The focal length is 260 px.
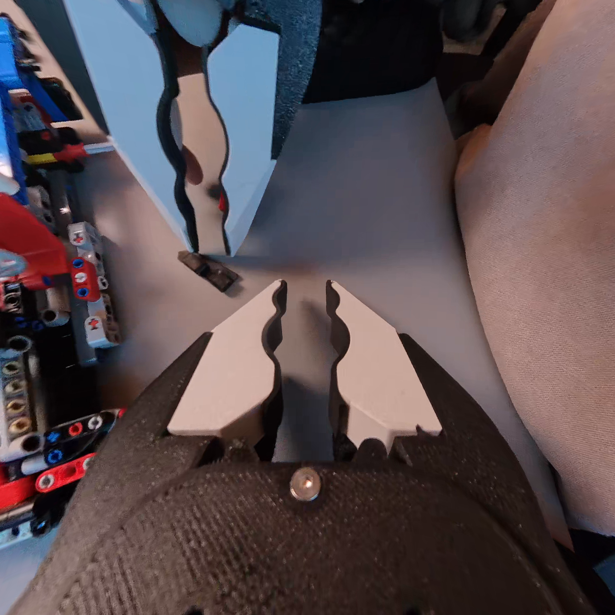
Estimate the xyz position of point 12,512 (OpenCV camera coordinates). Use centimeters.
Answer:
(-11.0, 7.7, 9.7)

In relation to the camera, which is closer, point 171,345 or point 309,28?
point 309,28

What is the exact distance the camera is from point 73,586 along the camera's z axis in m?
0.039

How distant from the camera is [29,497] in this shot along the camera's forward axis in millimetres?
104

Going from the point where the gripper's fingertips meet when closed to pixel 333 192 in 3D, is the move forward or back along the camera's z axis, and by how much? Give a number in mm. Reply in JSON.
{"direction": "forward", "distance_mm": 36}

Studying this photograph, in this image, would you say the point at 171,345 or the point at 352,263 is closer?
the point at 171,345

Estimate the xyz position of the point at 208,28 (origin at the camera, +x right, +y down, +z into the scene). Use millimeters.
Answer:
(-40, -112, 104)

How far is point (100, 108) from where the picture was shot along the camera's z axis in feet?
0.321

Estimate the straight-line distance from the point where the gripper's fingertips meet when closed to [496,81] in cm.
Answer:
23.3

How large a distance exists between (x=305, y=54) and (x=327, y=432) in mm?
176

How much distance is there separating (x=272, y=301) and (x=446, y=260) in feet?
0.470

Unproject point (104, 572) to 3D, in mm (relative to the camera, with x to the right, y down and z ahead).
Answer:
(-31, 41, 40)

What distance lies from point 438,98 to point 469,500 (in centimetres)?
28.9

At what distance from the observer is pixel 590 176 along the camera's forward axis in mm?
122

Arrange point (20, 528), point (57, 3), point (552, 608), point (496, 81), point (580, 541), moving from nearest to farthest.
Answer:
point (552, 608)
point (57, 3)
point (20, 528)
point (580, 541)
point (496, 81)

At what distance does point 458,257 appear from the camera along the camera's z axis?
0.191m

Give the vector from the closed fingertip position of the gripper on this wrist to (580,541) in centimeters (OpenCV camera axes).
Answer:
(16.9, 15.9, 0.7)

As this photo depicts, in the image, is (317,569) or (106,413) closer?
(317,569)

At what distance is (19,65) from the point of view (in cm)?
12.6

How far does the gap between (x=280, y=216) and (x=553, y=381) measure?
18.9 centimetres

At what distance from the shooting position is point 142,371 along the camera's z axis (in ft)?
0.474

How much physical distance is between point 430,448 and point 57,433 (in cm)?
14.5

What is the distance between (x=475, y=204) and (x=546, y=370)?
0.110 metres

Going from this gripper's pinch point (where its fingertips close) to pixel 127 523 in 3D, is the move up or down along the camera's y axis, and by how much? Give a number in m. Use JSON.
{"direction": "down", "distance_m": 0.052}

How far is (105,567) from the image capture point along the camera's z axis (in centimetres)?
4.0

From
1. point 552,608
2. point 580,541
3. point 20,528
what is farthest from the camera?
point 580,541

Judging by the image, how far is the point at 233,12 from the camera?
91 millimetres
